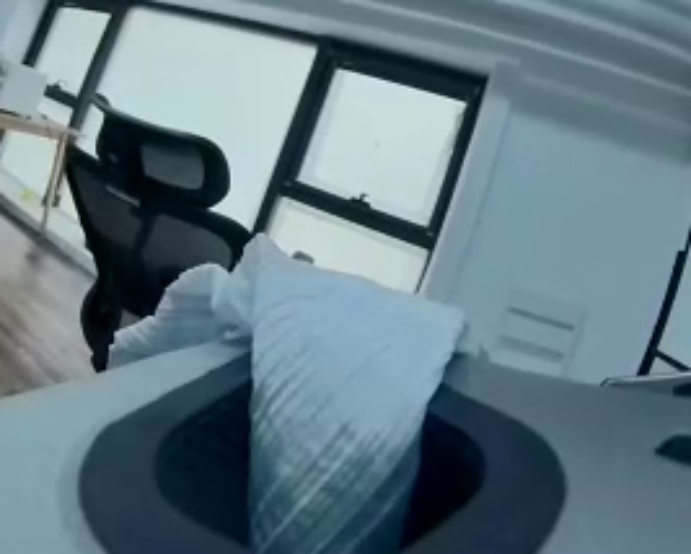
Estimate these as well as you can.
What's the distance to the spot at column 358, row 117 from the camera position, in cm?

198.7 centimetres.

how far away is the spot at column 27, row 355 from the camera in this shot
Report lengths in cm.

123.6 centimetres.

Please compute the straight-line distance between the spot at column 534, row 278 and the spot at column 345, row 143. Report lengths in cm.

114.3 centimetres.

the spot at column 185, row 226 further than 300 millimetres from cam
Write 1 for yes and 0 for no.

1

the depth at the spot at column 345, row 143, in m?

2.024 metres.

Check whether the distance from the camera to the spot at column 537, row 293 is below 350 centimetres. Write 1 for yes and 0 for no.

1

